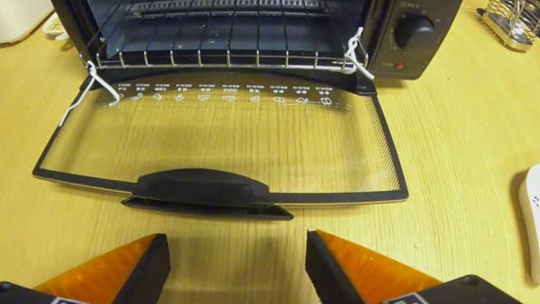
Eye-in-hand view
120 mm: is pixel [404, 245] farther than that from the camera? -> yes
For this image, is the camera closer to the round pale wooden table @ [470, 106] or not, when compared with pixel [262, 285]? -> no
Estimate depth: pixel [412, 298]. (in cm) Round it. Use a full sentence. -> The camera sees pixel [412, 298] at a depth of 8 cm.
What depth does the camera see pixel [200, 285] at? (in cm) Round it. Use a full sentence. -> Seen from the camera, pixel [200, 285] lies at a depth of 18 cm.
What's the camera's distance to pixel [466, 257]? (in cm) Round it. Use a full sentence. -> In this image, the depth of pixel [466, 257] is roughly 19 cm.
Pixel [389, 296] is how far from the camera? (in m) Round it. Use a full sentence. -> In this image, the depth of pixel [389, 296] is roughly 0.09 m.
